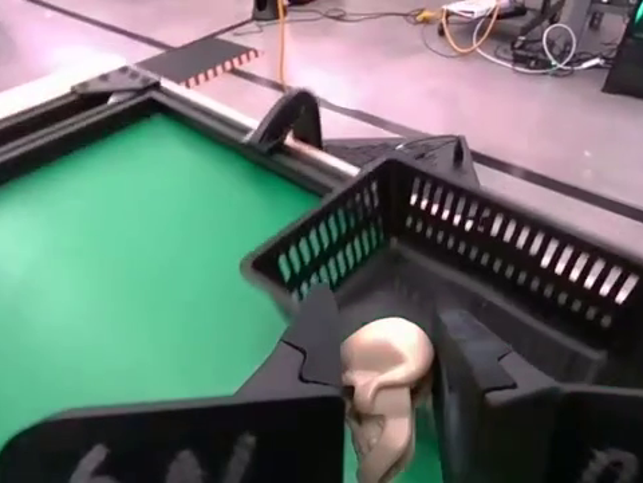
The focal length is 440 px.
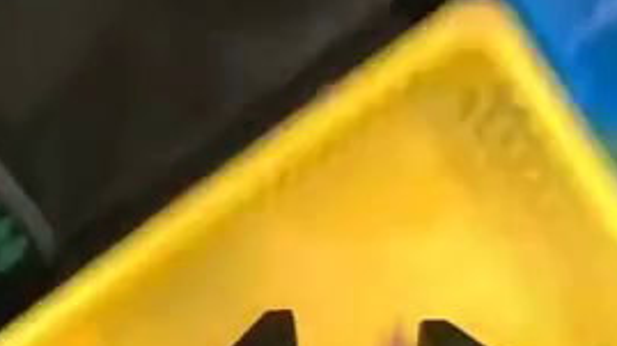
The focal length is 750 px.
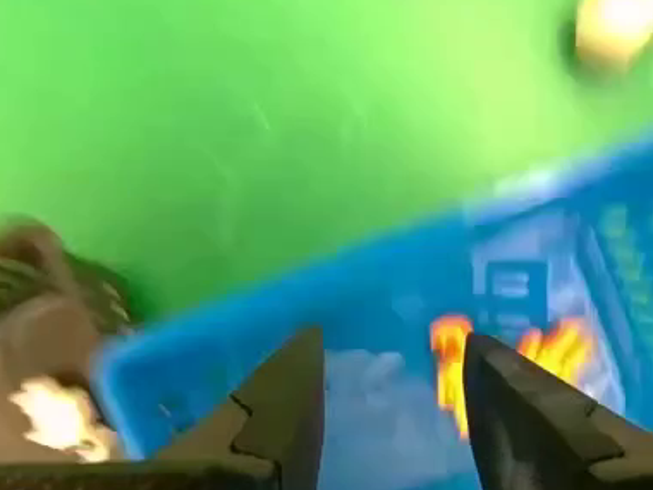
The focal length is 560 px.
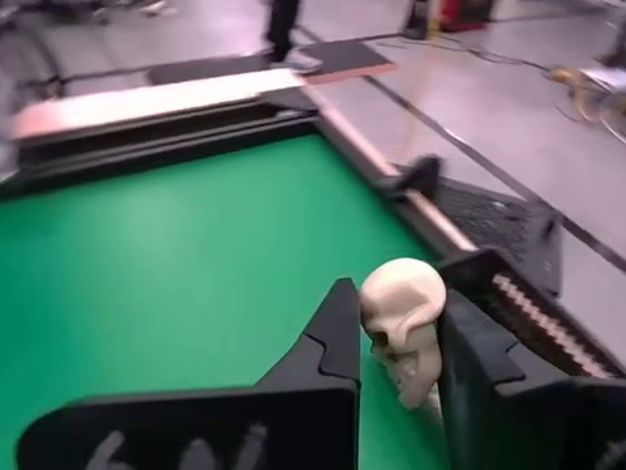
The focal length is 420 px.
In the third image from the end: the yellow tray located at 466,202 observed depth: 8in
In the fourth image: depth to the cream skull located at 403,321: 3in
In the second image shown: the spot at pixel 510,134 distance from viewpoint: 8in
